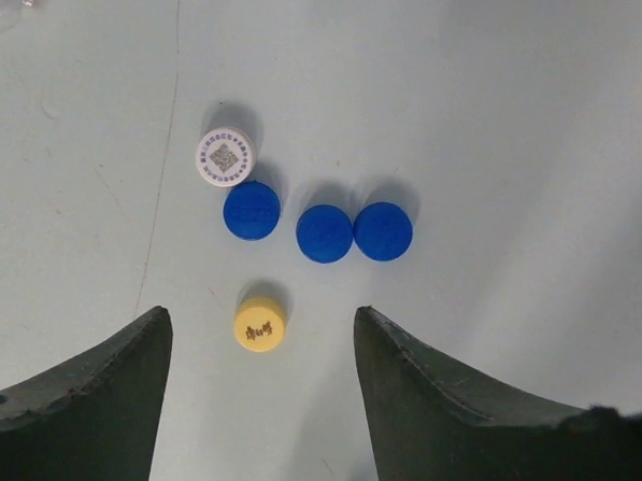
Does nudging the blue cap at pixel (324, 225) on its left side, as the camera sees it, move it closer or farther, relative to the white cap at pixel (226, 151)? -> farther
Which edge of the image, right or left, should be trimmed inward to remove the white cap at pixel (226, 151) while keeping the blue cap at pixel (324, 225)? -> left
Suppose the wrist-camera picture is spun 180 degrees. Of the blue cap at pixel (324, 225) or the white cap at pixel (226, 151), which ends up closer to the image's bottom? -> the white cap
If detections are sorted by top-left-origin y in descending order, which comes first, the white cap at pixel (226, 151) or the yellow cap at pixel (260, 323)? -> the yellow cap
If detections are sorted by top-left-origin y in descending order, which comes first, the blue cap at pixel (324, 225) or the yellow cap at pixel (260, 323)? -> the yellow cap
